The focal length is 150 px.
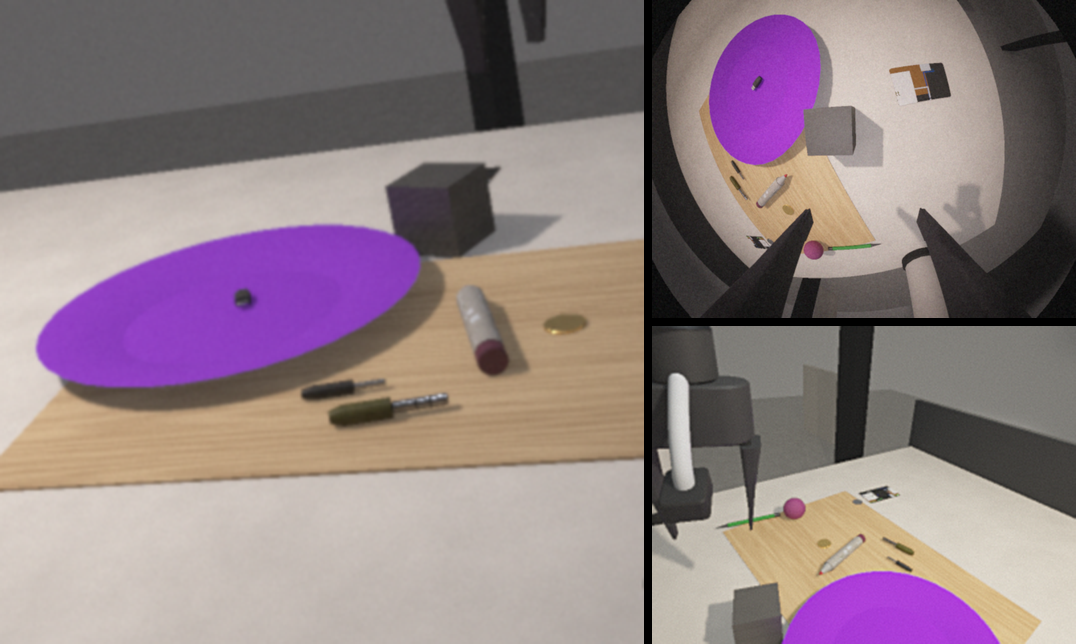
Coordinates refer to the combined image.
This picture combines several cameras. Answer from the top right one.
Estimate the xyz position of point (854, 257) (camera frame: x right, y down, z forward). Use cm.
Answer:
(-2.2, 23.0, 28.7)

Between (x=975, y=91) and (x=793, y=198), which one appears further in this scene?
(x=793, y=198)

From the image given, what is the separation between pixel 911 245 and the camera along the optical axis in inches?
10.68

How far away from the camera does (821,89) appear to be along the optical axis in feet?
0.588

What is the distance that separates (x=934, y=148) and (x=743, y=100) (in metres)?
0.323

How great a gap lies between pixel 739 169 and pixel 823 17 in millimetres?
311

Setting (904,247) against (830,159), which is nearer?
(830,159)

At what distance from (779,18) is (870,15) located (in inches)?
5.51

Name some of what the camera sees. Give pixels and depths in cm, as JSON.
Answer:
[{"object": "pen", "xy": [852, 247], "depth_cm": 26.1}, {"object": "plug", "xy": [756, 82], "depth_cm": 16.0}, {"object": "plate", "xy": [778, 94], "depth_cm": 17.5}, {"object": "cube", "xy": [830, 131], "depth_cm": 14.5}, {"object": "coin", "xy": [788, 209], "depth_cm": 24.0}, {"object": "card", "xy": [919, 82], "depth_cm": 17.3}]

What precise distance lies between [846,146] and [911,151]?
0.340 feet

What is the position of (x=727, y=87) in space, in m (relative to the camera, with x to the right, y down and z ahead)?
(-0.257, -0.134, 0.163)

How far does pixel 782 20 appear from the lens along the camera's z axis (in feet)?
0.405

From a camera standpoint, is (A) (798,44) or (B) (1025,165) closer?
(A) (798,44)

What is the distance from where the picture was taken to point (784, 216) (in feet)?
0.817

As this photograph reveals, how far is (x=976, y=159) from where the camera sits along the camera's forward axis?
0.207m

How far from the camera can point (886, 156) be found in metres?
0.209

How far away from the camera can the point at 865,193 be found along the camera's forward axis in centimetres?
22.9

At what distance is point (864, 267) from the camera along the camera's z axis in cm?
30.2
